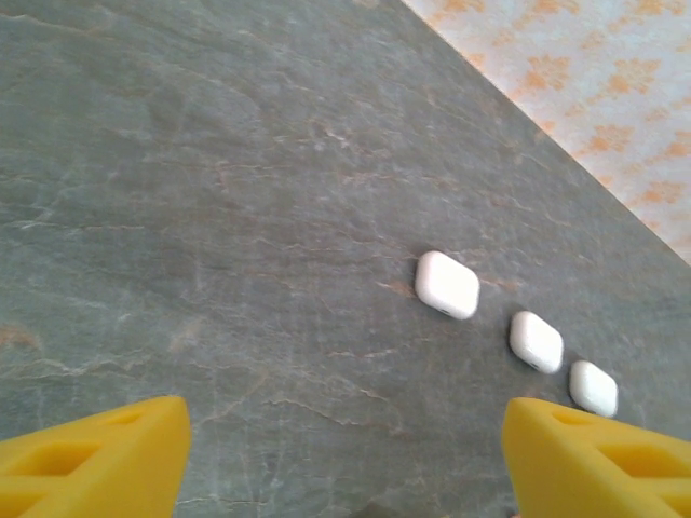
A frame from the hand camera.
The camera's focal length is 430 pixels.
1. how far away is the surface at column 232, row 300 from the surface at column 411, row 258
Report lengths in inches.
They're about 6.1 inches apart.
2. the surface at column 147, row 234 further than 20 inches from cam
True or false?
false
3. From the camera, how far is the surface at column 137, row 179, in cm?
The depth is 24.0 centimetres.
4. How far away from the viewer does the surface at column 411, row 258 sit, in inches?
I'd estimate 13.5 inches.
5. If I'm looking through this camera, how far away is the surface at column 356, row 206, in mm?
Looks like 327 millimetres.
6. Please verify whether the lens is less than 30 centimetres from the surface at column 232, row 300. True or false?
true
